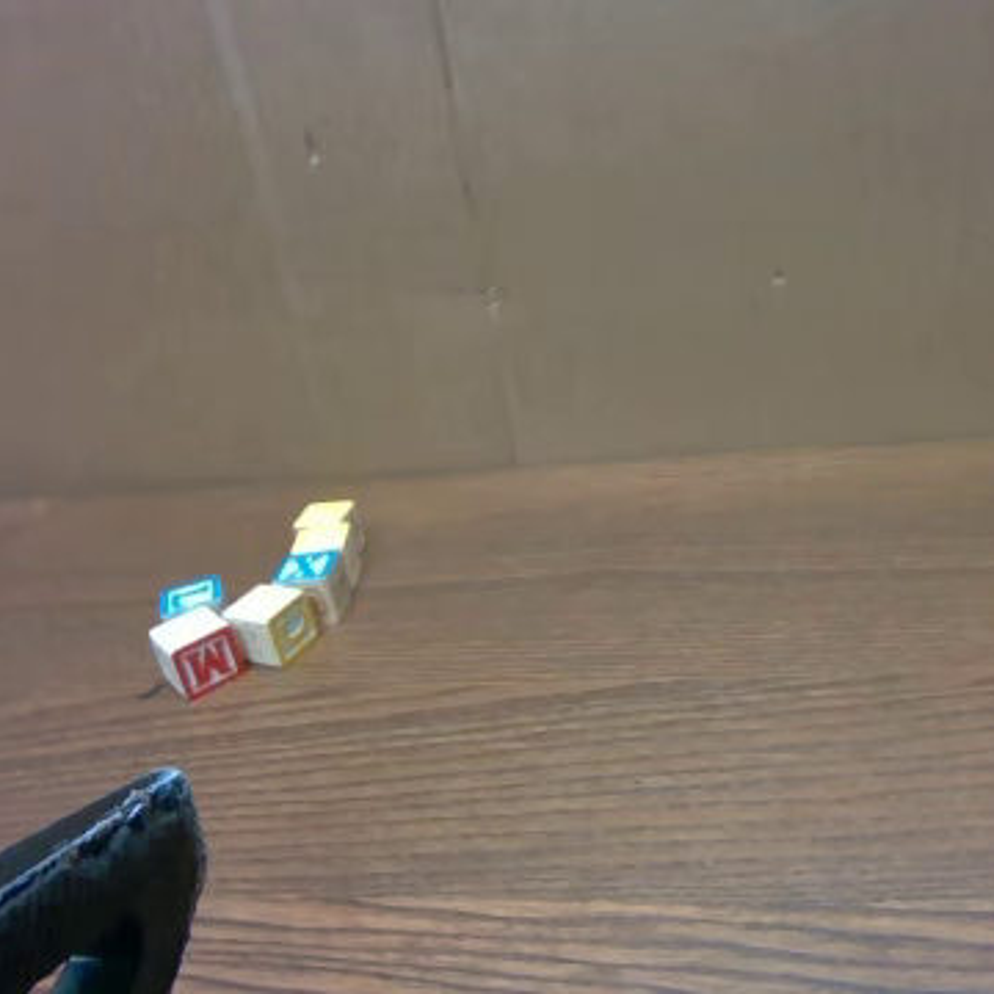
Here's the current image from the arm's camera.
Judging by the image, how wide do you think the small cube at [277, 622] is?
About 40mm across.
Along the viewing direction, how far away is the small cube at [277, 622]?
Roughly 449mm from the viewpoint.
